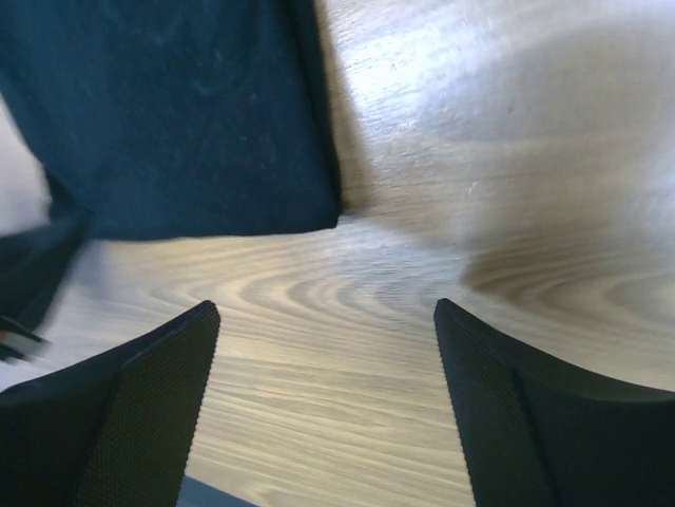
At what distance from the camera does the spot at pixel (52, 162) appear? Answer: 25.9 cm.
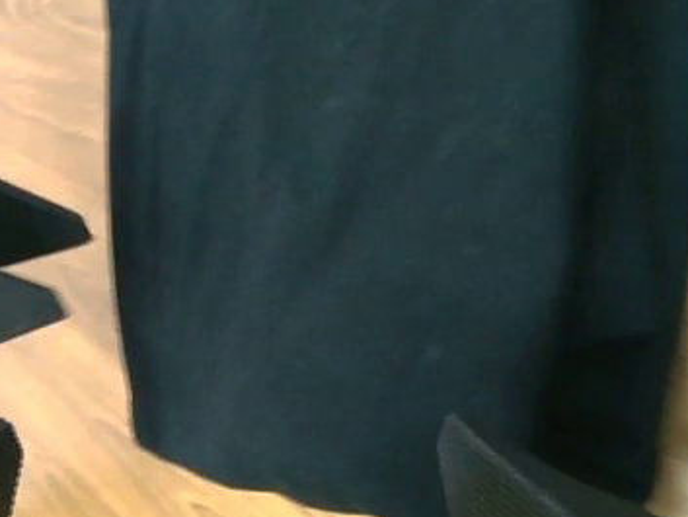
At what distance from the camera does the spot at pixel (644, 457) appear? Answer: 18.8 cm.
